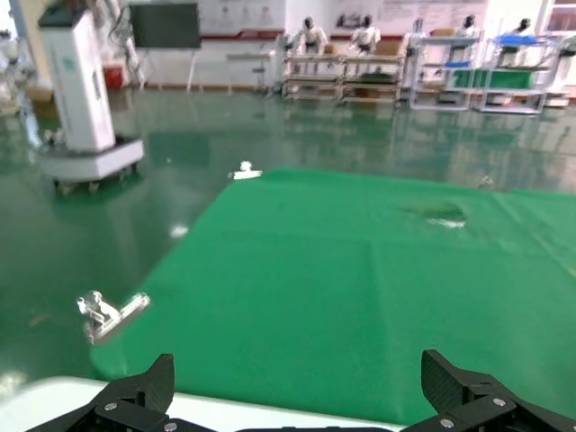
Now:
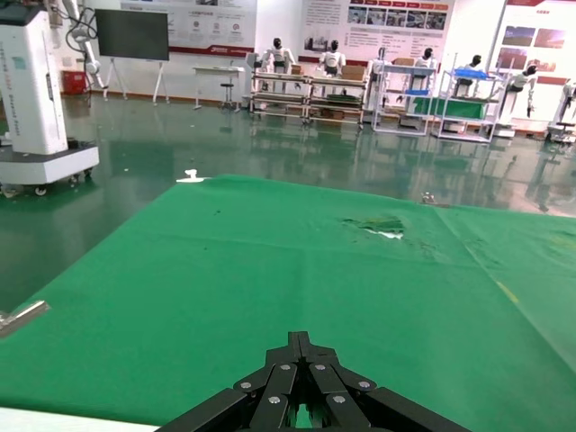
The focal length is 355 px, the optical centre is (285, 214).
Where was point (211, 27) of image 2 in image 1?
[241, 12]
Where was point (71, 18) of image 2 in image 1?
[112, 16]
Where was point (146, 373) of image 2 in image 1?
[249, 361]
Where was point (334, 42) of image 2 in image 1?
[367, 17]
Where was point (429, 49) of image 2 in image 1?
[471, 17]
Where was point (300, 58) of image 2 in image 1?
[332, 37]
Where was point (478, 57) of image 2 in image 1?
[526, 20]
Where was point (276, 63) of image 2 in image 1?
[308, 43]
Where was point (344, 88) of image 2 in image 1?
[378, 65]
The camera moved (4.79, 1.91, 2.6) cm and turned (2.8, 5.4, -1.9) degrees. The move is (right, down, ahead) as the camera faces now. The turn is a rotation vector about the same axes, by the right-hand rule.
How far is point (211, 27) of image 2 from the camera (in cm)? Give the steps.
Same point in image 1: (241, 12)
Lens distortion: small
With the camera's turn undone = (241, 12) rotated by (-2.8, -5.4, 1.9) degrees = (215, 30)
Shift in x = 215 - 211 = 4 px, too small to triangulate
Depth ~ 548.7 cm
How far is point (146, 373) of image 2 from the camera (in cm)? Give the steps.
Same point in image 1: (249, 361)
Lens distortion: small
With the camera's turn undone = (249, 361) rotated by (-2.8, -5.4, 1.9) degrees = (208, 382)
Shift in x = 208 - 146 = 62 px
Pixels from centre = 208 - 285 = -77 px
Depth = (focal length * move right - pixels from centre * move ahead) / shift = (355 * 4.79 - (-77) * 2.6) / 62 = (1700.45 - (-200.2)) / 62 = 1900.65 / 62 = 30.7 cm
